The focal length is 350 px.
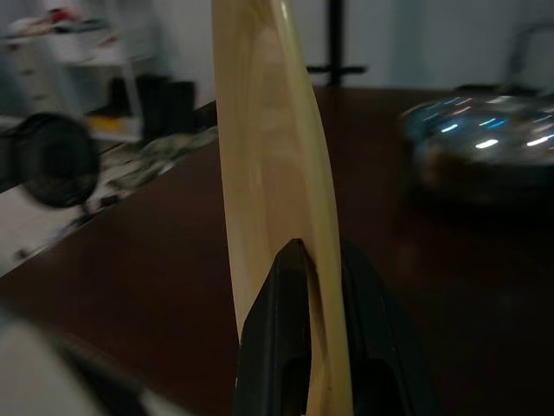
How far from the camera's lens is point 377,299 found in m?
0.075

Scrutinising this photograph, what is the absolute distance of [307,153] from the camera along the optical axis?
2.78 inches

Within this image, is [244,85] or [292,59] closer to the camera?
[292,59]

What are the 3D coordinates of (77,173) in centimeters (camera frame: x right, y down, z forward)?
(-63.3, -9.6, 111.4)

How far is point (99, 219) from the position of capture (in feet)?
1.112

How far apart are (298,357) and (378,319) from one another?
1.8 cm

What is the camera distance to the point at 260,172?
0.161 metres

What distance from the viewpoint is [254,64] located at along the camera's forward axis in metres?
0.138

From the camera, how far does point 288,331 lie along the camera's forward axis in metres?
0.069

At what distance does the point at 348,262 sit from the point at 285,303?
1.9 centimetres

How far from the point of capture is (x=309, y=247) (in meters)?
0.089

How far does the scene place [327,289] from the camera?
0.075 meters

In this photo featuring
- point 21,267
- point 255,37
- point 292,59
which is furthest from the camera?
point 21,267

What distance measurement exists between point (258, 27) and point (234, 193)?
0.088 m

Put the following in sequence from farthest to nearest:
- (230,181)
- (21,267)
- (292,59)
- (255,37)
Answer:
(21,267) → (230,181) → (255,37) → (292,59)

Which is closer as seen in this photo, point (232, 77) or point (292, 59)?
point (292, 59)

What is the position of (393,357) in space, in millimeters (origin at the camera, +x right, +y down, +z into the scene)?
(22, 29, 65)

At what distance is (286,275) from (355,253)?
18 mm

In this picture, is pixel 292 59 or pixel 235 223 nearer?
pixel 292 59

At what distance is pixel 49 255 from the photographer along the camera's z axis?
294 mm

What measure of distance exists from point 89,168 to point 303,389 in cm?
120.3

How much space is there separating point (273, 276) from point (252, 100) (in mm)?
92

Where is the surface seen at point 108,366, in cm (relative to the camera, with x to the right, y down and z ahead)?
(-9.5, 9.1, 19.8)
